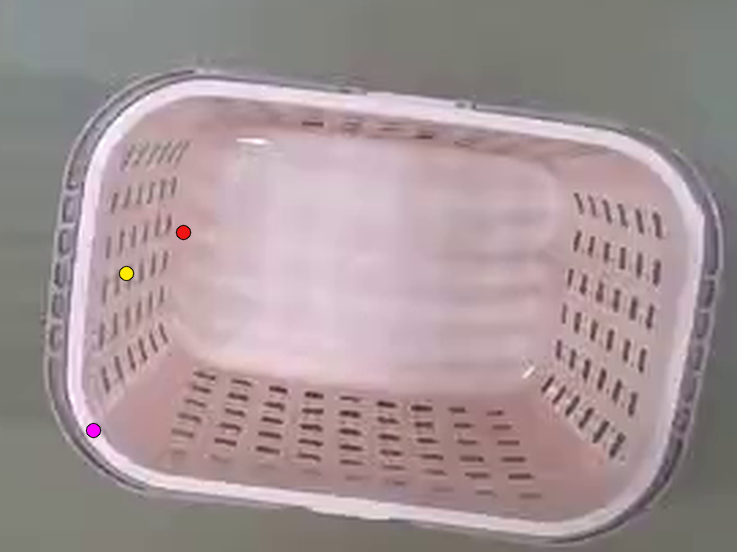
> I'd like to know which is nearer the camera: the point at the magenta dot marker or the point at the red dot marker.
The point at the magenta dot marker.
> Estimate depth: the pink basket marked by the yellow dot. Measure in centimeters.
Roughly 53.8cm.
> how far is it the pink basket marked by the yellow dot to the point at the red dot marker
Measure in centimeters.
Roughly 10.2cm.
